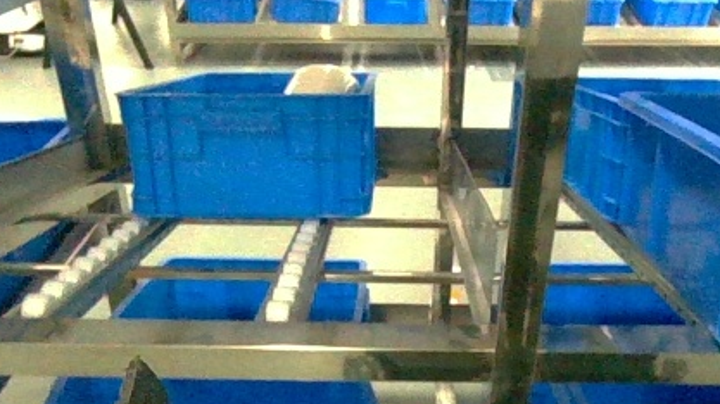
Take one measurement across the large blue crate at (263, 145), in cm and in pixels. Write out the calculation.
Real size ≈ 30.9 cm
Edges: (128, 145), (373, 145)
Size in the image = 373 − 128 = 245 px
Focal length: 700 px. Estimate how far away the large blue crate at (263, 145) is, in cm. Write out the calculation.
Depth = focal length × real size ÷ size in the image = 700 × 30.9 ÷ 245 = 88.3 cm
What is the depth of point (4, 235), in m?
0.956
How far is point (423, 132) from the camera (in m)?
1.273
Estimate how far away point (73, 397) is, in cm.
96.5
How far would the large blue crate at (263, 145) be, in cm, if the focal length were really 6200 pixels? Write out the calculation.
Depth = focal length × real size ÷ size in the image = 6200 × 30.9 ÷ 245 = 782.0 cm
